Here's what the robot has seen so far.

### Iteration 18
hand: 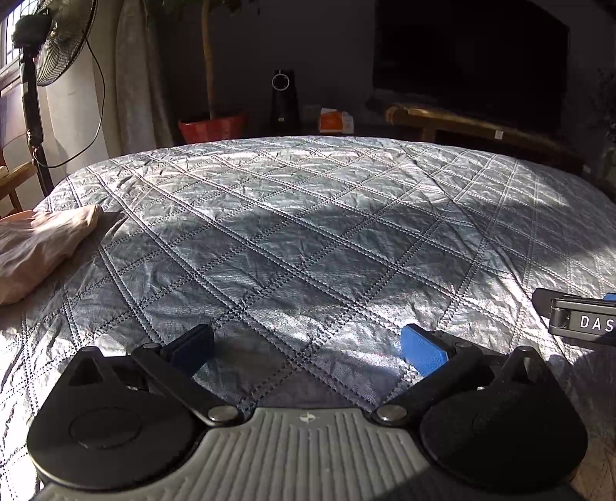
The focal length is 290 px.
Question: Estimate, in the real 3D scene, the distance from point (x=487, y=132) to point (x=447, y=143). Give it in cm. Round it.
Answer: 19 cm

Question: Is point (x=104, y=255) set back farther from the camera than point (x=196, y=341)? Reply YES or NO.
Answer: YES

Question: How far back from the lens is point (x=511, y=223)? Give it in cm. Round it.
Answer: 26 cm

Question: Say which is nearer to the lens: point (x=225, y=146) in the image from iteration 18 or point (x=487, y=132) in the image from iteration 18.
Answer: Point (x=225, y=146) in the image from iteration 18


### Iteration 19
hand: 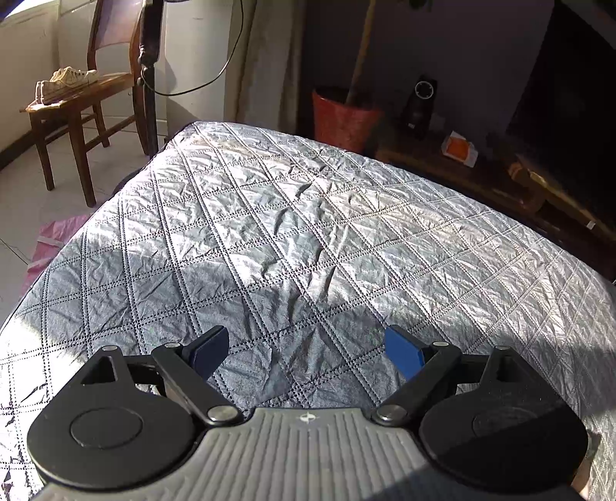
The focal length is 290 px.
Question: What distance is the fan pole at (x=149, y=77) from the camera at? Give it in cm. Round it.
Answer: 59 cm

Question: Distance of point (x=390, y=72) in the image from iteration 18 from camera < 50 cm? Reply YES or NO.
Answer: NO

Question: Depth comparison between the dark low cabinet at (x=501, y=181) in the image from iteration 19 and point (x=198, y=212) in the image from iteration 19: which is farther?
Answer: The dark low cabinet at (x=501, y=181) in the image from iteration 19

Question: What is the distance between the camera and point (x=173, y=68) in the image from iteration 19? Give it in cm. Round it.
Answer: 75 cm

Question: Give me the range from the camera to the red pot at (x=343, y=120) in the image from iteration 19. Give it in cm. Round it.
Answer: 80 cm

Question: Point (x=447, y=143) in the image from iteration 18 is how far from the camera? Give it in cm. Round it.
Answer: 88 cm

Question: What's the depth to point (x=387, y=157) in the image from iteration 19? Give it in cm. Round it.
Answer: 85 cm

